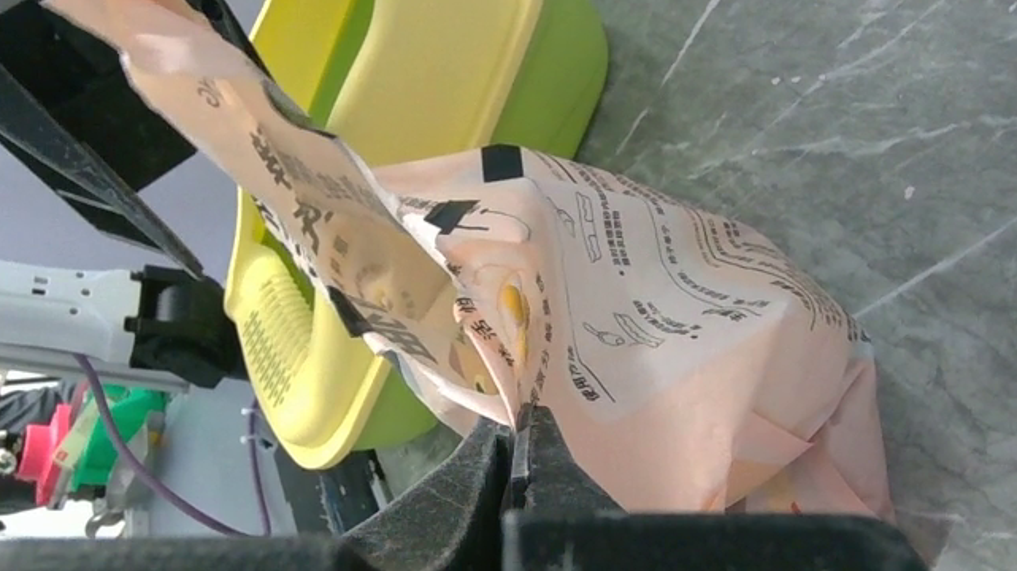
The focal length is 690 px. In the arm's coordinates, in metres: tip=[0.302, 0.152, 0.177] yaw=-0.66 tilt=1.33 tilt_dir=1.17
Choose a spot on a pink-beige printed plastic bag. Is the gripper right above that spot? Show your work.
Pink-beige printed plastic bag: at (549, 289)
Going straight down, the gripper lands at: (590, 429)
Offset right in the image: about -0.002 m
Offset up in the image: about 0.033 m
Image right, in the arm's axes = (cos(yaw), sin(yaw)) = (cos(-0.66), sin(-0.66)) = (0.790, -0.613)
Image up, in the arm's axes = (-sin(yaw), cos(yaw)) = (0.613, 0.790)
Move = offset right * image right + offset up * image up = -0.002 * (0.790, -0.613) + 0.033 * (0.613, 0.790) = (0.019, 0.027) m
Target = tip + move = (0.302, 0.152) + (0.019, 0.027) = (0.321, 0.179) m
Distance to move = sqrt(0.019^2 + 0.027^2) = 0.033 m
Lined up (within 0.02 m)? 0.033 >= 0.02, so no
